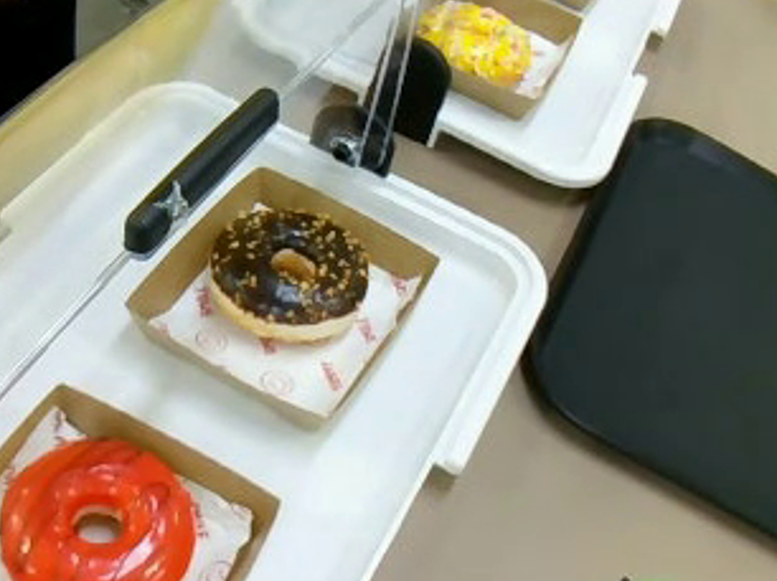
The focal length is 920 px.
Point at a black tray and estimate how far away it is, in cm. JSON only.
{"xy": [712, 336], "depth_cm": 59.0}
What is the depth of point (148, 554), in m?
0.400
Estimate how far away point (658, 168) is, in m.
0.687
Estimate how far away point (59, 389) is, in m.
0.454
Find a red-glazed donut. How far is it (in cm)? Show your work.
Position in the image: (120, 577)
Endpoints: (4, 506), (191, 551)
Span in pixels = √((191 − 4)² + (551 − 506)²) = 192 px
True span ≈ 8.9 cm
Distance = focal length × true span ÷ span in pixels = 920 × 8.9 ÷ 192 = 42.6 cm
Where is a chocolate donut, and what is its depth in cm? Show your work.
Position in the image: (288, 272)
Endpoints: (209, 270), (366, 281)
Span in pixels = √((366 − 209)² + (281 − 270)²) = 157 px
True span ≈ 9.1 cm
Distance = focal length × true span ÷ span in pixels = 920 × 9.1 ÷ 157 = 53.3 cm
